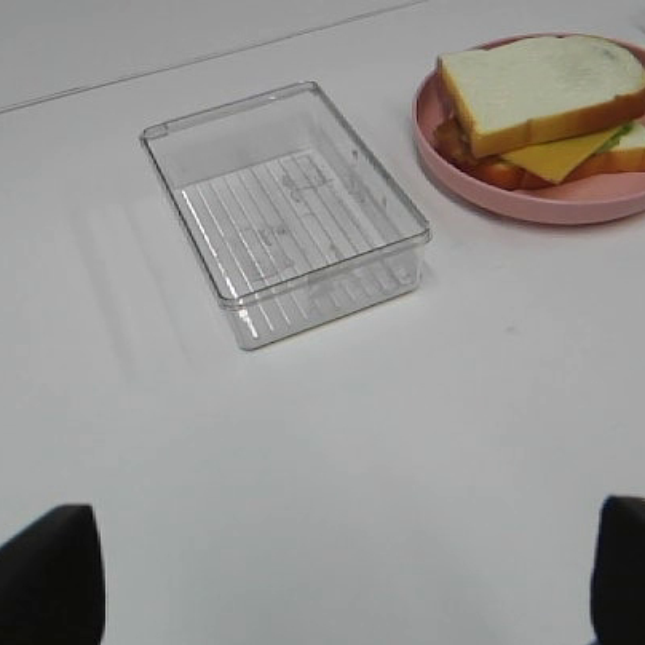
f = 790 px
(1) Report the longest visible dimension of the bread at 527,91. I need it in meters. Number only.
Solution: 0.136
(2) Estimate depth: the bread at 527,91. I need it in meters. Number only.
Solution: 0.542
